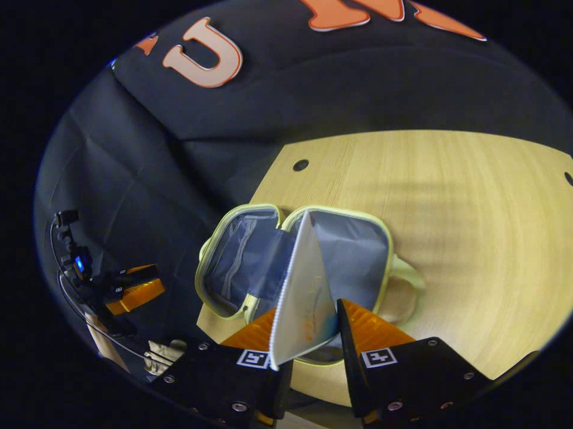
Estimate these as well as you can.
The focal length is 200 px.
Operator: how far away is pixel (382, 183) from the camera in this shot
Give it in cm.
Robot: 38.5
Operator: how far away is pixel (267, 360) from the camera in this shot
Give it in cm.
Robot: 6.0
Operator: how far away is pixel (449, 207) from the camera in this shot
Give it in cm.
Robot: 26.8
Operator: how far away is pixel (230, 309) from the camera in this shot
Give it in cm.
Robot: 35.3
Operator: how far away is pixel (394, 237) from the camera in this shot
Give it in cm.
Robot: 31.3
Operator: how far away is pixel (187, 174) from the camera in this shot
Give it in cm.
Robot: 71.7
